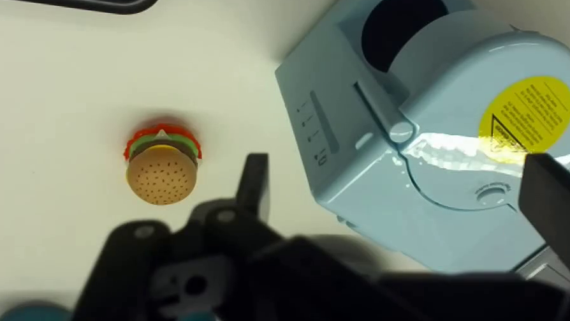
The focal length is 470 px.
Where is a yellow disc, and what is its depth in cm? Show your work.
Location: (528, 115)
Endpoints: (488, 156), (562, 82)
Apparent size = sqrt((562 - 488)^2 + (156 - 82)^2) = 105 px
Real size ≈ 6.4 cm
Depth = focal length * real size / apparent size = 470 * 6.4 / 105 = 28.6 cm
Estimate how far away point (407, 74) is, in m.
0.310
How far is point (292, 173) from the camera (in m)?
0.568
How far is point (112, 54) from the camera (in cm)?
44.4
